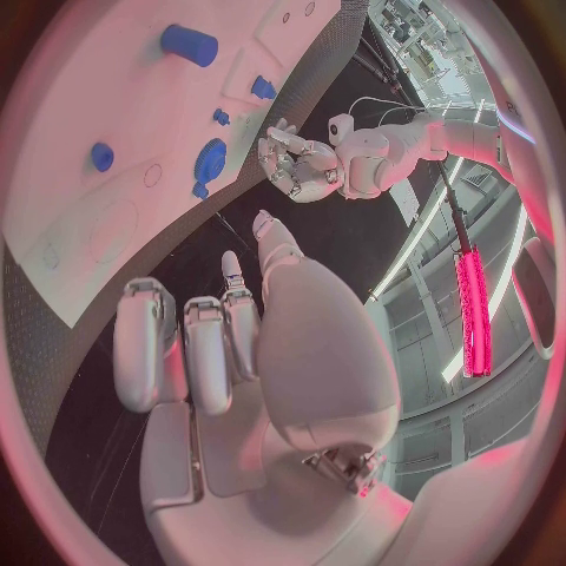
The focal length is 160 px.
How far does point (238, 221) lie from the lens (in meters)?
1.091

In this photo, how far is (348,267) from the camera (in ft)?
3.564

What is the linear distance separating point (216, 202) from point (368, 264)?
108.6cm

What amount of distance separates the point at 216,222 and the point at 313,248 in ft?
2.204

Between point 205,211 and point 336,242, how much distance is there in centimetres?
92.8

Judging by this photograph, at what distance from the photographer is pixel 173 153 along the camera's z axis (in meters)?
0.136

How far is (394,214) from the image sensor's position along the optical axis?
96.6cm

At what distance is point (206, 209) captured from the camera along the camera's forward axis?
33.5 centimetres

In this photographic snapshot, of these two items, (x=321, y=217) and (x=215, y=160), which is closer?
(x=215, y=160)

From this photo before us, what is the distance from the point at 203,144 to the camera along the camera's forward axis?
17.4cm

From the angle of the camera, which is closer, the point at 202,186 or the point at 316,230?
the point at 202,186

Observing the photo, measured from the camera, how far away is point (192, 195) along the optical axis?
235 mm

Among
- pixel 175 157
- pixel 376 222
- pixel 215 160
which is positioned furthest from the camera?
pixel 376 222

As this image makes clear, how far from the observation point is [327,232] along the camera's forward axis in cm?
104.7

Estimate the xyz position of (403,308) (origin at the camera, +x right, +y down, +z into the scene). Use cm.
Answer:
(264.1, 43.6, 269.8)

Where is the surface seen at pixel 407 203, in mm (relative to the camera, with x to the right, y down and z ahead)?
(1018, -495, 943)

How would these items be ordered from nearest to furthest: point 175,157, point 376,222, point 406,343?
point 175,157 → point 376,222 → point 406,343

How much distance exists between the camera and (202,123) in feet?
0.469

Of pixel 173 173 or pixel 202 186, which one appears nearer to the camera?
pixel 173 173

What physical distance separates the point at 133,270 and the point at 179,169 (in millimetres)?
138

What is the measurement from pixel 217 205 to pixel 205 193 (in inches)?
6.59

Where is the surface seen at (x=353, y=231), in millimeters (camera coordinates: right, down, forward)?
(531, -284, 1024)

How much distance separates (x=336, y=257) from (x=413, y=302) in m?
2.799
